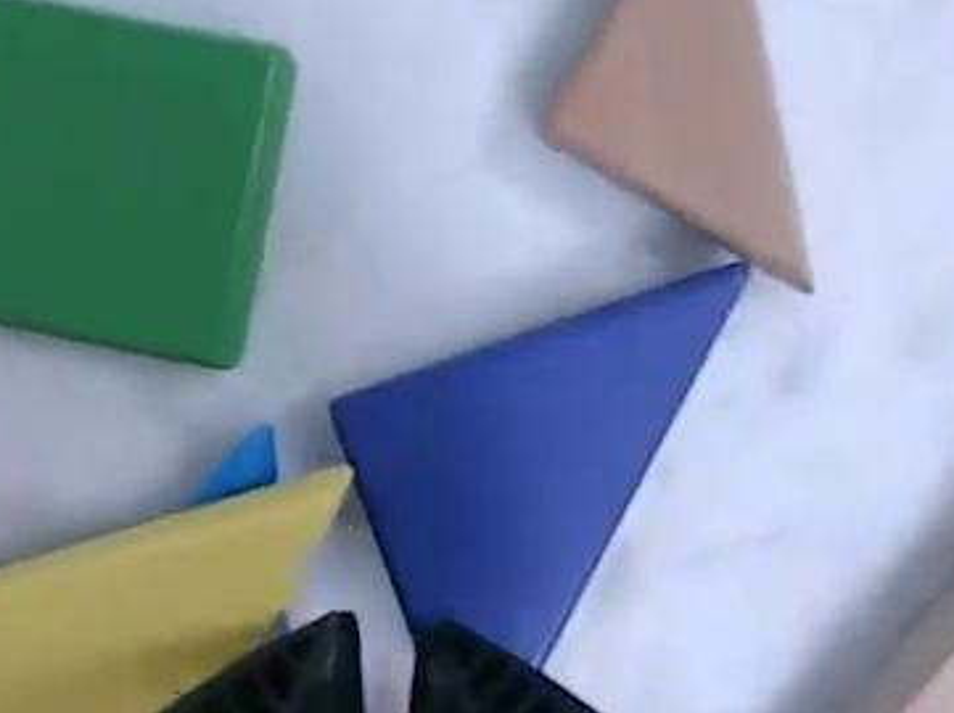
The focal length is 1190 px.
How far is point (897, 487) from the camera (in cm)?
13.2
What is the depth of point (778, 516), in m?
0.133
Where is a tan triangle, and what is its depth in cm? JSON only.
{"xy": [688, 88], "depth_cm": 12.1}
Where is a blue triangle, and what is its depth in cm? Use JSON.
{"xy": [524, 458], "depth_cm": 12.7}
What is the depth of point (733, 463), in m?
0.133
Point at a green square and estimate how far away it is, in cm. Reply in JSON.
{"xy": [107, 172], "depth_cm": 12.4}
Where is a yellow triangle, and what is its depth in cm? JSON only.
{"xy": [25, 672], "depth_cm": 12.5}
